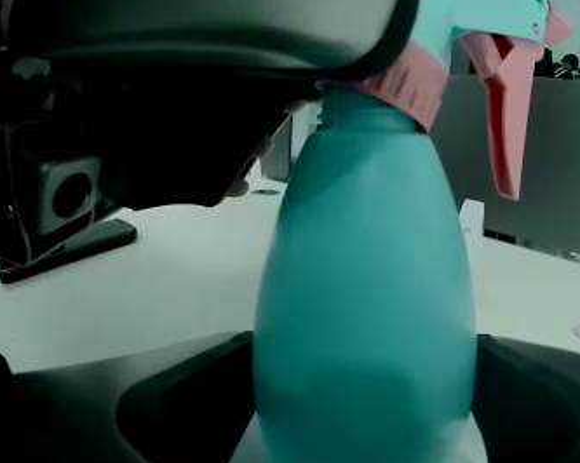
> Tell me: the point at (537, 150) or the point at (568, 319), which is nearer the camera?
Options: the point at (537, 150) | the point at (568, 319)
the point at (568, 319)
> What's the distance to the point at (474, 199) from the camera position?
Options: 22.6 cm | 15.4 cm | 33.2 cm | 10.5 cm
33.2 cm
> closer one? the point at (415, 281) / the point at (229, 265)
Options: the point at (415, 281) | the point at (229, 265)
the point at (415, 281)
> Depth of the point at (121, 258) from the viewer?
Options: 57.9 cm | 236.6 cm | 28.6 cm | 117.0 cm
28.6 cm
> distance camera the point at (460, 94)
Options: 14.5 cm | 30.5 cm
30.5 cm
